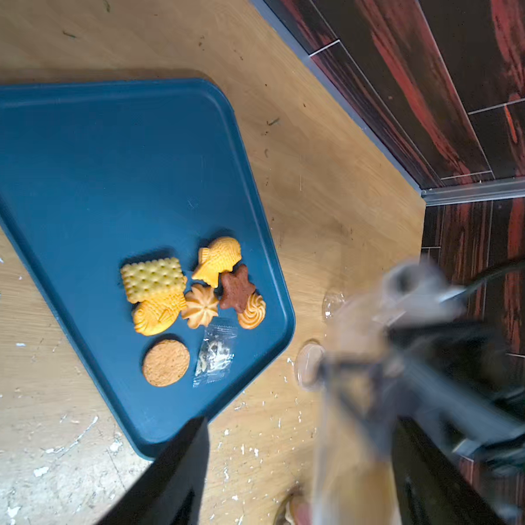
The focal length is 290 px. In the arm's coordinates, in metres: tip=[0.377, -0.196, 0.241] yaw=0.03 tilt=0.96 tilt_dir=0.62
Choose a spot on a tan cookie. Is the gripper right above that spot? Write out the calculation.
Tan cookie: pixel (166, 358)
Spot straight below the gripper: (87, 333)
Gap right in the picture ~ 0.062 m
Gap up in the picture ~ -0.032 m
Picture right, in the arm's axes = (cos(yaw), sin(yaw)) = (cos(0.03), sin(0.03)) = (1.000, 0.030)
Picture up, in the arm's axes = (-sin(yaw), cos(yaw)) = (-0.030, 1.000)
Move = gap right * picture right + gap up * picture up = 0.062 * (1.000, 0.030) + (-0.032) * (-0.030, 1.000) = (0.063, -0.030) m
Goal = tip + move = (0.377, -0.196) + (0.063, -0.030) = (0.440, -0.226) m
Distance to move = sqrt(0.063**2 + (-0.030)**2) = 0.070 m
Lined up (within 0.02 m)? 0.070 >= 0.02, so no
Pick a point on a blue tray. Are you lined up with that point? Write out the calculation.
Blue tray: pixel (111, 173)
Spot straight below the gripper: (87, 333)
Gap right in the picture ~ 0.017 m
Gap up in the picture ~ 0.125 m
Picture right, in the arm's axes = (cos(yaw), sin(yaw)) = (cos(0.03), sin(0.03)) = (1.000, 0.030)
Picture up, in the arm's axes = (-sin(yaw), cos(yaw)) = (-0.030, 1.000)
Move = gap right * picture right + gap up * picture up = 0.017 * (1.000, 0.030) + 0.125 * (-0.030, 1.000) = (0.013, 0.126) m
Goal = tip + move = (0.377, -0.196) + (0.013, 0.126) = (0.390, -0.070) m
Distance to move = sqrt(0.013**2 + 0.126**2) = 0.127 m
Lined up (within 0.02 m)? 0.127 >= 0.02, so no
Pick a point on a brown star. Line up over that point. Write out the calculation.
Brown star: pixel (239, 288)
Spot straight below the gripper: (87, 333)
Gap right in the picture ~ 0.139 m
Gap up in the picture ~ 0.027 m
Picture right, in the arm's axes = (cos(yaw), sin(yaw)) = (cos(0.03), sin(0.03)) = (1.000, 0.030)
Picture up, in the arm's axes = (-sin(yaw), cos(yaw)) = (-0.030, 1.000)
Move = gap right * picture right + gap up * picture up = 0.139 * (1.000, 0.030) + 0.027 * (-0.030, 1.000) = (0.138, 0.031) m
Goal = tip + move = (0.377, -0.196) + (0.138, 0.031) = (0.515, -0.165) m
Distance to move = sqrt(0.138**2 + 0.031**2) = 0.141 m
Lined up already (within 0.02 m)? 0.141 >= 0.02, so no
